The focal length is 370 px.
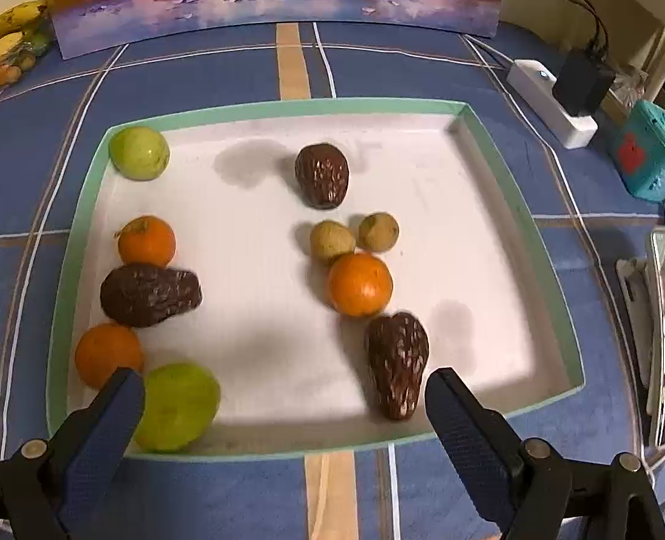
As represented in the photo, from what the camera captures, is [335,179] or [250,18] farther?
[250,18]

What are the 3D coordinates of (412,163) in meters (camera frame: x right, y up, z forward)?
(0.062, 0.080, 0.270)

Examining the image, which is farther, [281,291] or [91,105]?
[91,105]

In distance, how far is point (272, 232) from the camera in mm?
230

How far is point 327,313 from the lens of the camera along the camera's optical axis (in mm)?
209

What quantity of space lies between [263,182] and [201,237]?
2.32 inches

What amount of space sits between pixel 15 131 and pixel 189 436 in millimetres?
373

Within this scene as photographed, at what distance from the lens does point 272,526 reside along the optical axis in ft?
0.497

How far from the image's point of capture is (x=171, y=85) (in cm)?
29.8

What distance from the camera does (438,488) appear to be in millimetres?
168

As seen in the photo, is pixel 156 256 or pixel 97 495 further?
pixel 156 256

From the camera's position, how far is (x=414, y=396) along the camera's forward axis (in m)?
0.175

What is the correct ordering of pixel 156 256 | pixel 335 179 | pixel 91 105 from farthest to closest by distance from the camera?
pixel 91 105 → pixel 335 179 → pixel 156 256

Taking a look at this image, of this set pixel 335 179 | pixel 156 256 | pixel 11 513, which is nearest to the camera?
pixel 11 513

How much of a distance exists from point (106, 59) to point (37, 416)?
395 millimetres

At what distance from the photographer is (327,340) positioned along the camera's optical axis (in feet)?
0.660

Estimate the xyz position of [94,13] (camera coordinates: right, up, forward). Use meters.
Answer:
(-0.280, 0.323, 0.306)

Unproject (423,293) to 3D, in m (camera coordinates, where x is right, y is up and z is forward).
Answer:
(0.055, -0.014, 0.220)

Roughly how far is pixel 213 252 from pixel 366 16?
36.0cm

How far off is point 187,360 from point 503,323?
0.189m

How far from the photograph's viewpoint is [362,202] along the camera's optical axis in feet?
0.812

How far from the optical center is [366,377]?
0.636 feet

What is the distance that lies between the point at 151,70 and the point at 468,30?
39.7cm
